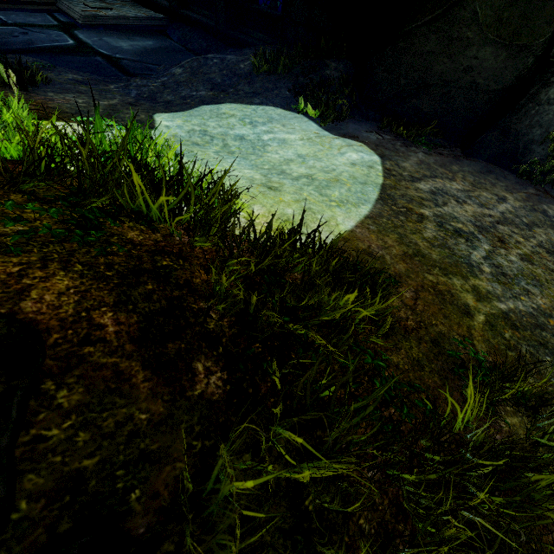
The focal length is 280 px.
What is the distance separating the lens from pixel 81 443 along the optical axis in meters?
0.80

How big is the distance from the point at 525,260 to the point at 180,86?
7432mm

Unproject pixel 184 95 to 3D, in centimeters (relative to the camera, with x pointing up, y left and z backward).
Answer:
(406, 206, -620)

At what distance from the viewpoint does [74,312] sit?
1020mm

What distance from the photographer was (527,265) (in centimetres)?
323

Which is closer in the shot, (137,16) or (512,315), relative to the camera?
(512,315)

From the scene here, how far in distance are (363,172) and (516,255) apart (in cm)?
223

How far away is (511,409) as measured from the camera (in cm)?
178

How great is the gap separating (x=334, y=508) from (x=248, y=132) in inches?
216

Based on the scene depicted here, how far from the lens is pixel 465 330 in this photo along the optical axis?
2.18m

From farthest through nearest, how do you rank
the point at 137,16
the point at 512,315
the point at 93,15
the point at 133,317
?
the point at 137,16
the point at 93,15
the point at 512,315
the point at 133,317

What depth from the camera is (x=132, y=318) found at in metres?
1.12

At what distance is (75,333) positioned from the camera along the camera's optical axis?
977 millimetres

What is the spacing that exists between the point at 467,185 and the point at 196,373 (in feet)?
17.6

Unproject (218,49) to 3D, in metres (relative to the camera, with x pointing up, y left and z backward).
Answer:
(7.70, 1.98, -9.38)

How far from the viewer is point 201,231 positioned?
1.50 m

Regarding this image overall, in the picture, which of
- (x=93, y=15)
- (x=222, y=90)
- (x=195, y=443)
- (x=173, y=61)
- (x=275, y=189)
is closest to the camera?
(x=195, y=443)

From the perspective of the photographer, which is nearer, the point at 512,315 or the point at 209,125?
the point at 512,315

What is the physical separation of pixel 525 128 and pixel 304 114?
390 cm

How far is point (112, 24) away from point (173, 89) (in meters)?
7.17

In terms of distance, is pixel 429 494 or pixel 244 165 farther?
pixel 244 165

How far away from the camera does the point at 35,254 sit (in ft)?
3.66

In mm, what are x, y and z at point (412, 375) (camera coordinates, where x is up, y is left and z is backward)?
(-608, -838, -1714)
